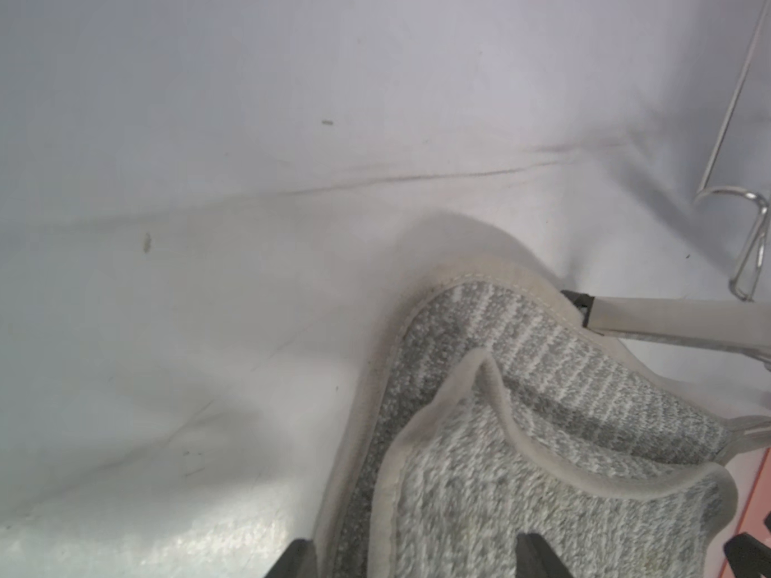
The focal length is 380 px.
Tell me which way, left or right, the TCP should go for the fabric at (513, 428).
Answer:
Right.
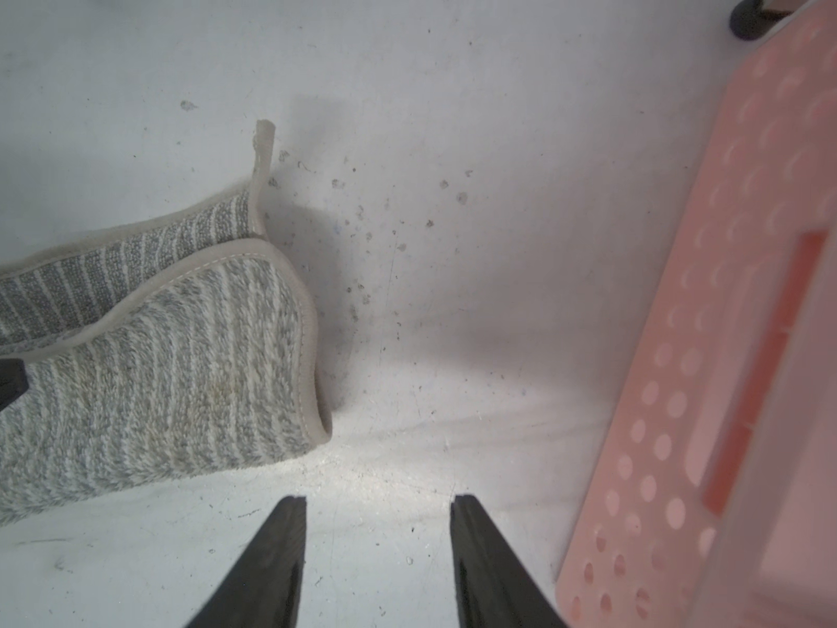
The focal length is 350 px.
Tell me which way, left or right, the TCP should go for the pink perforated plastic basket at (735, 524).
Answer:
Right.
